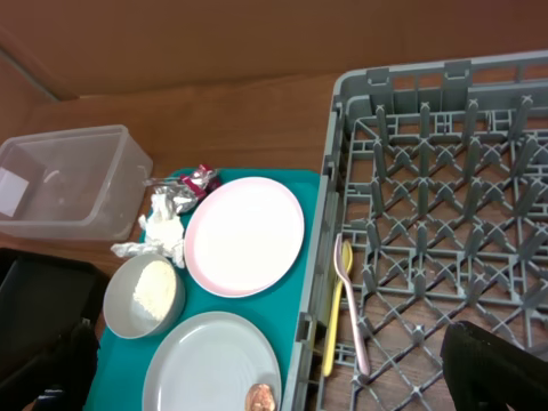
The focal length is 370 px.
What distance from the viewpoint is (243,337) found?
478 mm

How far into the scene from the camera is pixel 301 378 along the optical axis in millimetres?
367

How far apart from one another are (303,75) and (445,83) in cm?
27.1

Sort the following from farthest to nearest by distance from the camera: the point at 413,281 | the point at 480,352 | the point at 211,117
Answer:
the point at 211,117, the point at 413,281, the point at 480,352

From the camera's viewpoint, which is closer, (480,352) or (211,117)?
(480,352)

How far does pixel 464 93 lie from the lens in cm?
48.5

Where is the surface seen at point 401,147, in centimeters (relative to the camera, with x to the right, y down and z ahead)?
(18.1, -8.2, 53.0)

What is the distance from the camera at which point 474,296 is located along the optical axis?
40.4 cm

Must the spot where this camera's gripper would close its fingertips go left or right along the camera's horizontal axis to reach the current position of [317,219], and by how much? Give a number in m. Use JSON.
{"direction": "right", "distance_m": 0.050}

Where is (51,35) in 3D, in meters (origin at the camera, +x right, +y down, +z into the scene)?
(-0.454, -0.346, 0.741)

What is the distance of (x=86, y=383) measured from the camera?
9.1cm

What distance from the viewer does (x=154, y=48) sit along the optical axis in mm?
705

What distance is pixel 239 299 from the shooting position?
0.509 metres

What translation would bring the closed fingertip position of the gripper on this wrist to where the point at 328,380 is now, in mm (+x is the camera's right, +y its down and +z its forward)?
(63, 163, 324)

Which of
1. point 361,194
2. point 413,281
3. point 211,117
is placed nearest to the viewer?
point 413,281

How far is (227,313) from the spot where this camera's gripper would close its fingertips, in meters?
0.410

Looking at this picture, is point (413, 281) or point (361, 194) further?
point (361, 194)

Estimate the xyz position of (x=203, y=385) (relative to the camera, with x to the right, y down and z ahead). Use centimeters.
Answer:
(-9.0, 22.9, 47.0)

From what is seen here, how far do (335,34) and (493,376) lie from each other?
604 millimetres

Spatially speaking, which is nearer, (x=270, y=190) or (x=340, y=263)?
(x=340, y=263)

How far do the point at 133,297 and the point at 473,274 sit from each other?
0.462m

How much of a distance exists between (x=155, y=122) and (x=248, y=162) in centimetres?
25.7

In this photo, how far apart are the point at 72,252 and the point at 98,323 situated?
158mm

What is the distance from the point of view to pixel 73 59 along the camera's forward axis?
79.1cm

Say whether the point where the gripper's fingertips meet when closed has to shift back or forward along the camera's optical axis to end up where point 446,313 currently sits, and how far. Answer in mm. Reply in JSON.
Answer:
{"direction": "forward", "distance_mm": 308}

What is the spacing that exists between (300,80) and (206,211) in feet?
0.975

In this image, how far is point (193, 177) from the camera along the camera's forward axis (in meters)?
0.574
